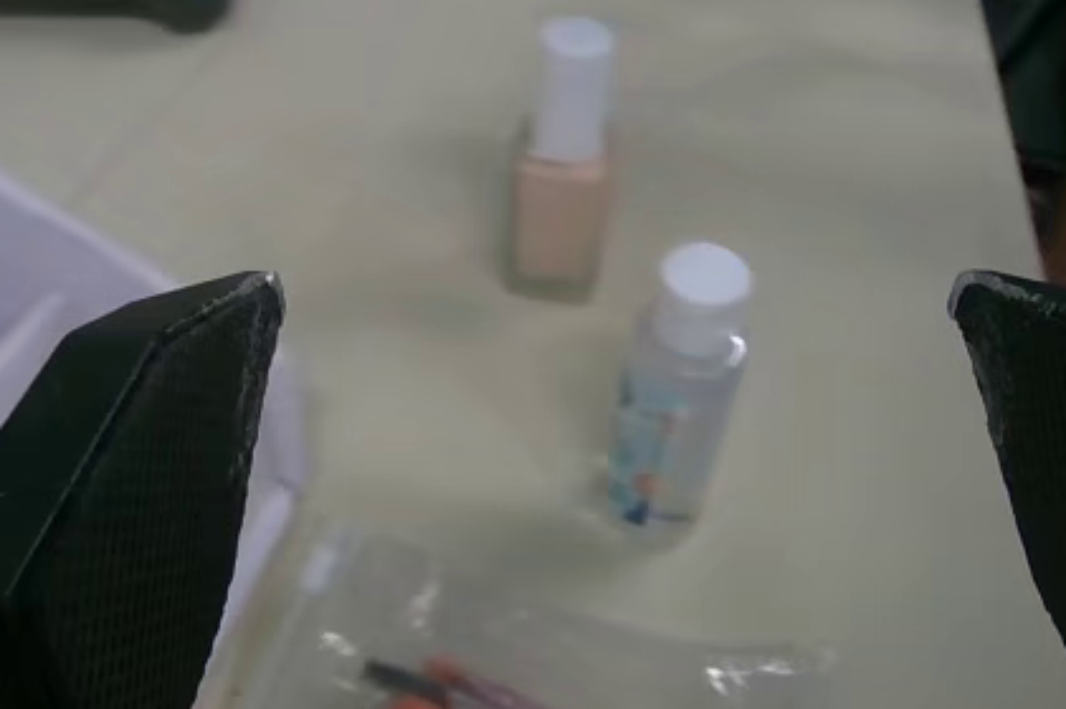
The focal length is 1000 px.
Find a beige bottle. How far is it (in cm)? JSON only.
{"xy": [563, 155], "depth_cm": 34.5}
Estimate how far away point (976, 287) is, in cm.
9.6
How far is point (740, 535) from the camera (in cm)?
30.4
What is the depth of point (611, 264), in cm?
39.4
